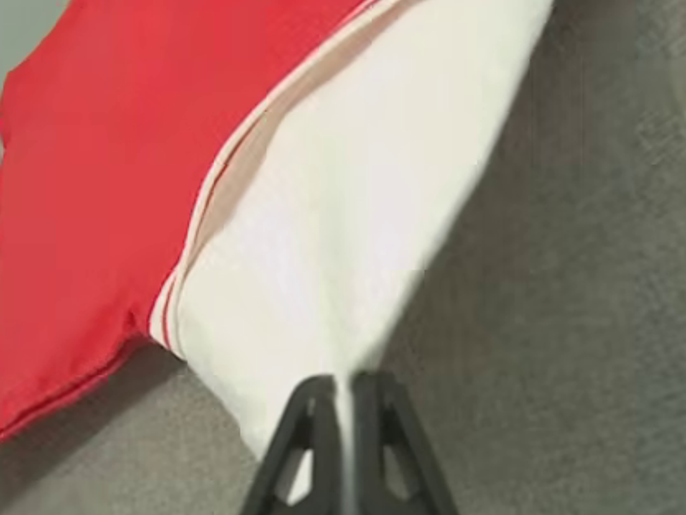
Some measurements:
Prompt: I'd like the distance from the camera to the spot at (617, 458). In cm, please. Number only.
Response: 14

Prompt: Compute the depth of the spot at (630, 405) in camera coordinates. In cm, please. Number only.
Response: 14

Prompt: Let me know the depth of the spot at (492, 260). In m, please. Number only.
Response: 0.17

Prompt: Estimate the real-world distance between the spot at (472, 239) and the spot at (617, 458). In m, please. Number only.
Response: 0.06

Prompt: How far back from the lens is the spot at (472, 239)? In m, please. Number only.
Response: 0.18

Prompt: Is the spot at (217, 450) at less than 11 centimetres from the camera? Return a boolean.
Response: False

